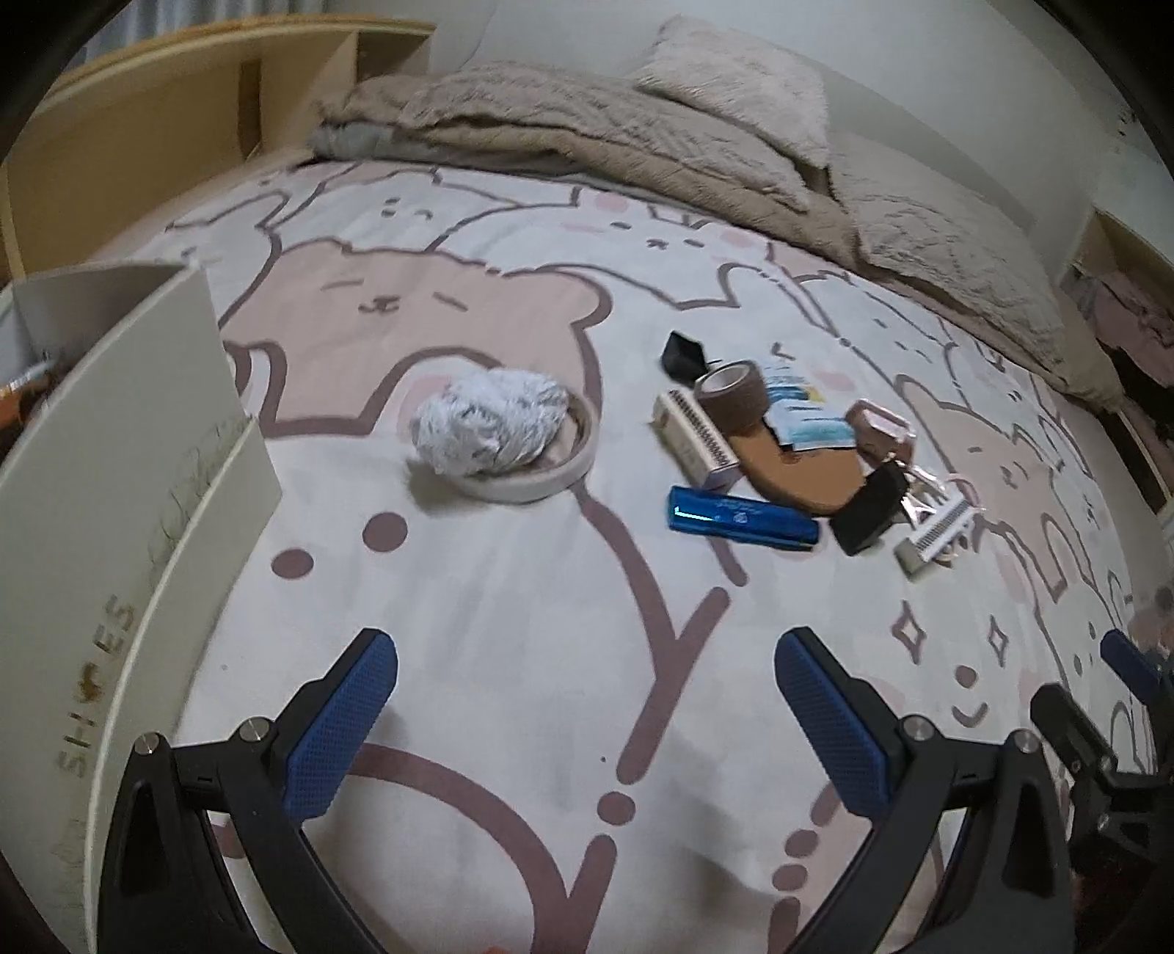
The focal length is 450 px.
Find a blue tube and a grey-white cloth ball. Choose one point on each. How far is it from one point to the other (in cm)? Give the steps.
Blue tube: pixel (742, 517), depth ≈ 20.6 cm
Grey-white cloth ball: pixel (487, 422), depth ≈ 17.6 cm
Offset across the image ≈ 12.1 cm
Depth offset = 20.6 − 17.6 = 3.0 cm
Straight-line distance = √(offset across the image² + depth offset²) = √(12.1² + 3.0²) = 12.5 cm
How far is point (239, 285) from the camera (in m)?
0.268
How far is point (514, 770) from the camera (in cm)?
13.0
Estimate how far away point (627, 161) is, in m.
0.523
